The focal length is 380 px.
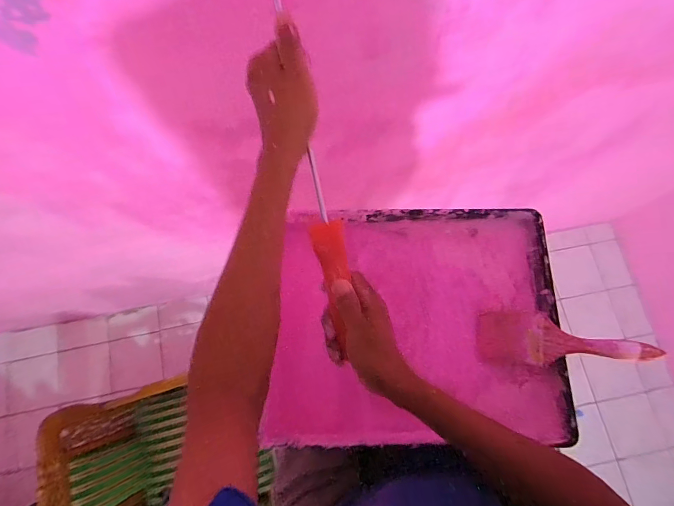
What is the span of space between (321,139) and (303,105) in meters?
0.725

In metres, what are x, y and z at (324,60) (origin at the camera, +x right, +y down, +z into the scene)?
(-0.024, -0.374, 0.746)

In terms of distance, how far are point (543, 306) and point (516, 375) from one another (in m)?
0.089

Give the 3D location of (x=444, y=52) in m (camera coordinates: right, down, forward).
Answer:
(0.212, -0.395, 0.755)

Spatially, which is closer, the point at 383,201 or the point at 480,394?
the point at 480,394

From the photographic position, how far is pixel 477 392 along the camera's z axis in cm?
46.6

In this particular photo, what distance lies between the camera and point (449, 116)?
1.045 meters

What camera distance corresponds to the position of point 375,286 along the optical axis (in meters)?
0.514

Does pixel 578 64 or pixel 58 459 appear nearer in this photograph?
pixel 578 64

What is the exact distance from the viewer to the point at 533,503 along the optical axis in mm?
373

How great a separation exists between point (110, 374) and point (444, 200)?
2.124 meters

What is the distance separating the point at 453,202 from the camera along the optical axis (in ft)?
4.915

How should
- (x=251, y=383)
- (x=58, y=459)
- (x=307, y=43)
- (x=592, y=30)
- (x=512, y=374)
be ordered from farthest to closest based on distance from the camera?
1. (x=58, y=459)
2. (x=592, y=30)
3. (x=307, y=43)
4. (x=512, y=374)
5. (x=251, y=383)

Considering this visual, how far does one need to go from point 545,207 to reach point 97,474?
275.4cm

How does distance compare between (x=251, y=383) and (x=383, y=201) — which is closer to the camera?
(x=251, y=383)

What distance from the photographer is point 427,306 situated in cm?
50.5

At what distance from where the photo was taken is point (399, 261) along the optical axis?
0.521 metres

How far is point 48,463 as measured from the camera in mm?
1339

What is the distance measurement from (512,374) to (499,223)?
19.0 cm

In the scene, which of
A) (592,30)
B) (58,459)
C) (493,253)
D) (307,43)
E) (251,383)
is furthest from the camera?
(58,459)

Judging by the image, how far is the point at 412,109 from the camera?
0.929 metres

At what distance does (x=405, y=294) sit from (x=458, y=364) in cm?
10.9

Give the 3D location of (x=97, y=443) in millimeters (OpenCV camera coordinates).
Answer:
(-928, 739, 1486)
